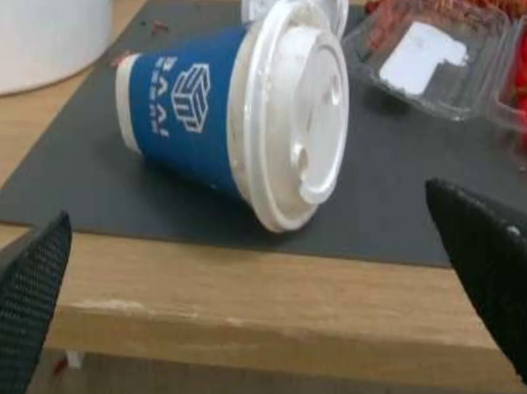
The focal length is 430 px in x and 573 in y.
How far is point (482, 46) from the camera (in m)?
0.378
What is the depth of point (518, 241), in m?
0.085
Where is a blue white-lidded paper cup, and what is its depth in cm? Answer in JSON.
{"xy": [241, 107], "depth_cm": 19.3}
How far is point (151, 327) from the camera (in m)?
0.201
